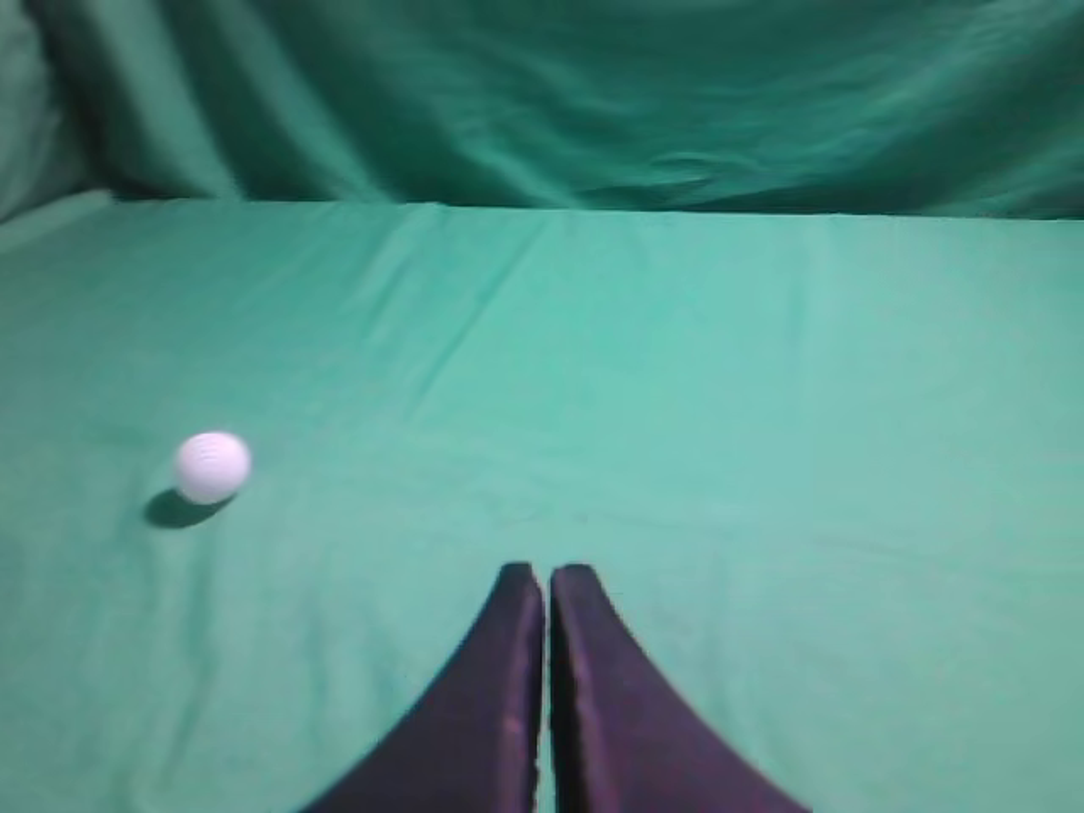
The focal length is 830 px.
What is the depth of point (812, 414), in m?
0.475
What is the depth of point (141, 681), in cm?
38.7
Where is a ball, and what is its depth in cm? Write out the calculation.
Position in the image: (212, 458)
Opposite edges: (213, 432), (213, 502)
Size in pixels = 502 - 432 = 70 px
True size ≈ 3.9 cm
Depth = focal length · true size / size in pixels = 830 · 3.9 / 70 = 46.2 cm
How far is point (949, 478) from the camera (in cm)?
42.2
